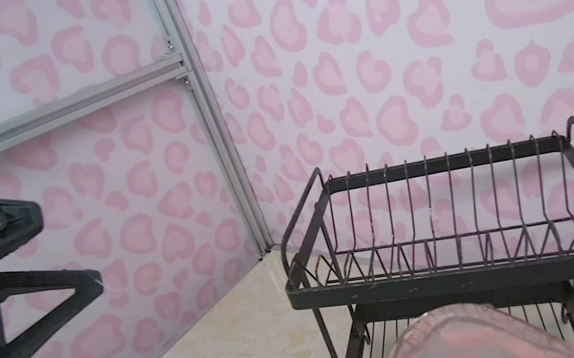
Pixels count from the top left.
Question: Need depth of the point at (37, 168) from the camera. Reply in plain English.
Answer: Around 696 millimetres.

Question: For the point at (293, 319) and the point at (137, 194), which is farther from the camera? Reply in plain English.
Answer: I think the point at (137, 194).

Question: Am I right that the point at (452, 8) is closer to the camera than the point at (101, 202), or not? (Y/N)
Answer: Y

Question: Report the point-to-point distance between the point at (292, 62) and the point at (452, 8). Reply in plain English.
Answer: Just about 276 millimetres.

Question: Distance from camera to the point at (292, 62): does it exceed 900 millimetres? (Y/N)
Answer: N

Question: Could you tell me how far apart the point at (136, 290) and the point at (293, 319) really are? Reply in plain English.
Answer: About 312 millimetres.

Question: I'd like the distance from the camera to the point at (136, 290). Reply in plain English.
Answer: Depth: 793 millimetres.

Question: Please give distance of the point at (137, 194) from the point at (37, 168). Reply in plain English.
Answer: Around 153 millimetres.

